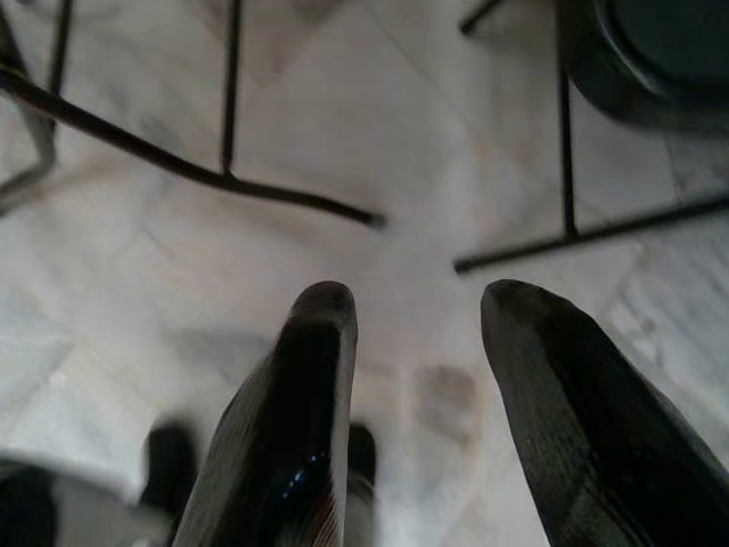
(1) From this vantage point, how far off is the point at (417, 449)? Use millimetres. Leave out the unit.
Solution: 642
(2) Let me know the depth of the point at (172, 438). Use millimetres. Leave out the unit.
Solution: 647
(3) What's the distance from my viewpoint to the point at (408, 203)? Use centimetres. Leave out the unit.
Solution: 71.6
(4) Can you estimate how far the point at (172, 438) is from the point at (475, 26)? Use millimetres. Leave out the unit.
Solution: 848
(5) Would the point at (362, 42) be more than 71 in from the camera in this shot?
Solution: No.
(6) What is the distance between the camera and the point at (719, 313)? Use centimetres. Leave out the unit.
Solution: 66.5
